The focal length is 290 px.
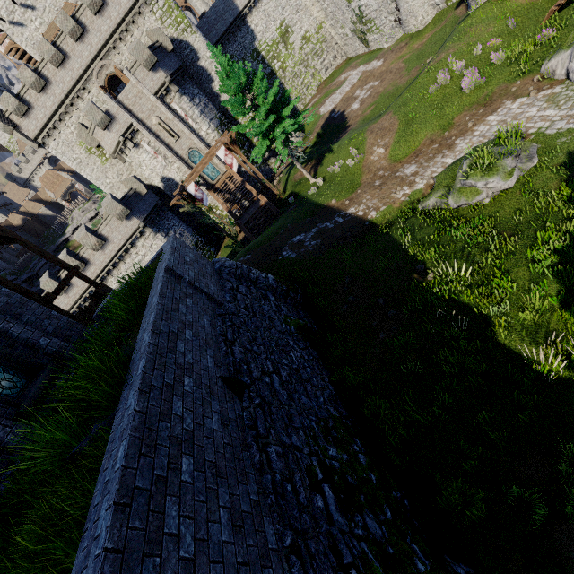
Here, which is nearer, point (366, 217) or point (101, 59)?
point (366, 217)

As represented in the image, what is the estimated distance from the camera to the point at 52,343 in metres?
8.61

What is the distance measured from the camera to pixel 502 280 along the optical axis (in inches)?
338

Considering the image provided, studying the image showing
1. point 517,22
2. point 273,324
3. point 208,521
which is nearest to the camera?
point 208,521

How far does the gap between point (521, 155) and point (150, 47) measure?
31.7 m

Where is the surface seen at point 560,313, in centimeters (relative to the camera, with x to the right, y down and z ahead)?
(681, 66, 714)

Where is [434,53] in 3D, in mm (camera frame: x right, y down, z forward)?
(12040, -19067, 23422)

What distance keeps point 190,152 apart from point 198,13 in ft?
184

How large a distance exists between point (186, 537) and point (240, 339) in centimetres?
488

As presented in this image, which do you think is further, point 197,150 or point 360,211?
point 197,150

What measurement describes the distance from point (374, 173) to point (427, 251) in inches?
406

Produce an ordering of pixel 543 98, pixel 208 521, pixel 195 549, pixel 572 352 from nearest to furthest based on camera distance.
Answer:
pixel 195 549, pixel 208 521, pixel 572 352, pixel 543 98

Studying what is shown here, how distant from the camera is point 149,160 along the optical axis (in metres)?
30.2

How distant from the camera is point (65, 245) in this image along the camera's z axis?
60094 millimetres

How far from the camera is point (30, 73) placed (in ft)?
87.6

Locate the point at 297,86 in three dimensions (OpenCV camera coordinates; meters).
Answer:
(1.47, -28.50, 40.81)

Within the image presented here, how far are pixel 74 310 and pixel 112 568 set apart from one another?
35109 millimetres

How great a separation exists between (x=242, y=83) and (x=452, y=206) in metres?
16.4

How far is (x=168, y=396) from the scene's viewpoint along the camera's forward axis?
434cm

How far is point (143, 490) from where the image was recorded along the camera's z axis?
304 cm

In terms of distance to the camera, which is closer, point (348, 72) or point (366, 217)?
point (366, 217)

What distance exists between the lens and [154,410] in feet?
13.0

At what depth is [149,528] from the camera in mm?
2807
